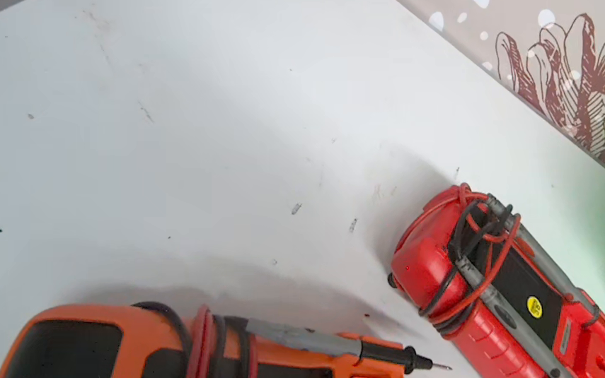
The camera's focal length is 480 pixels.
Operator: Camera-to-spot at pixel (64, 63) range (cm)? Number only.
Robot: 31.3
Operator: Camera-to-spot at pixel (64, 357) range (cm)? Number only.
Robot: 20.0
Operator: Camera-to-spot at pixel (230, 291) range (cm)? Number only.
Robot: 27.7
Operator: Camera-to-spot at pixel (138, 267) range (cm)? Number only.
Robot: 26.9
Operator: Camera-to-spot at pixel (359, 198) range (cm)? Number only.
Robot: 33.6
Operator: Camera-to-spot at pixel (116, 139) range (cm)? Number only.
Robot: 30.0
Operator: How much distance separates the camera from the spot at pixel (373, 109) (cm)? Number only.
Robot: 38.5
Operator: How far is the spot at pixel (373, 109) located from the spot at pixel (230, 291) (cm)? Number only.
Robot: 18.3
